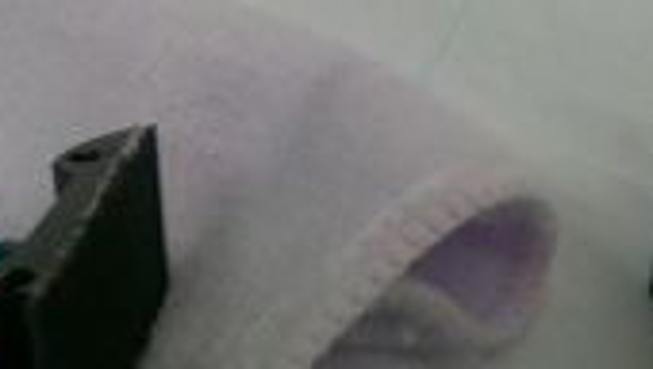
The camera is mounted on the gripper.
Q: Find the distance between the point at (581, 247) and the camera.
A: 107 millimeters.
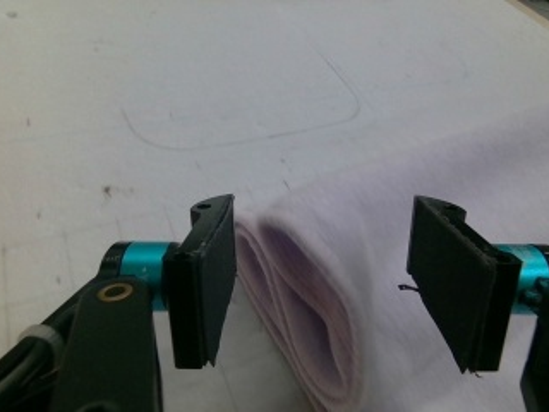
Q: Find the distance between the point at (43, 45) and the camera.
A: 218 millimeters.
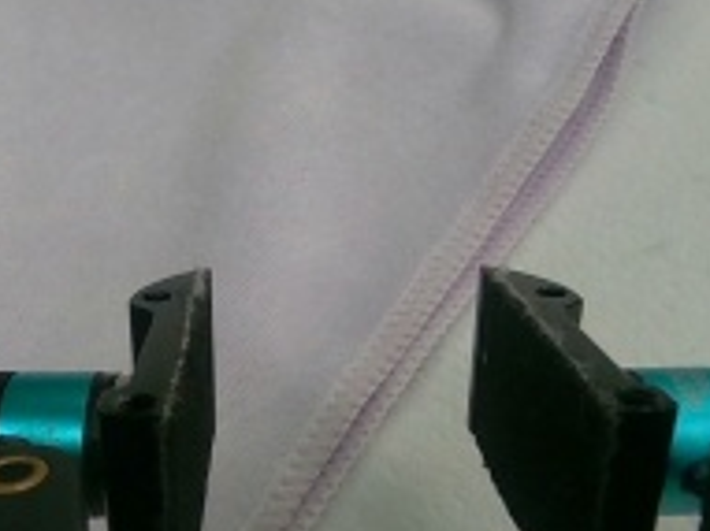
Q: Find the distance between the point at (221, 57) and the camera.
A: 204 millimeters.
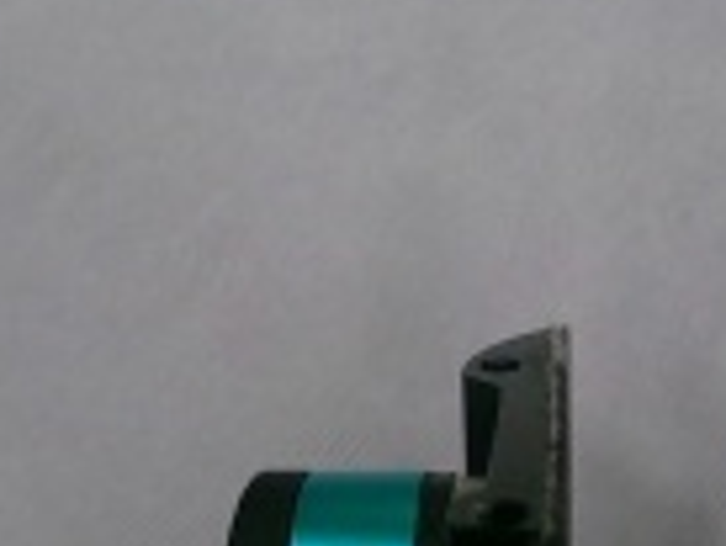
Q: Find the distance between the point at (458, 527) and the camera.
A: 73 millimeters.
